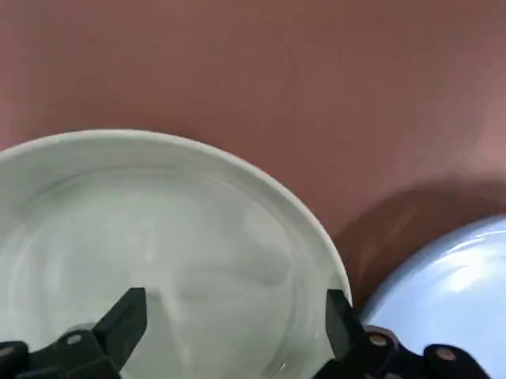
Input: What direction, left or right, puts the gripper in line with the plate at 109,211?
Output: left
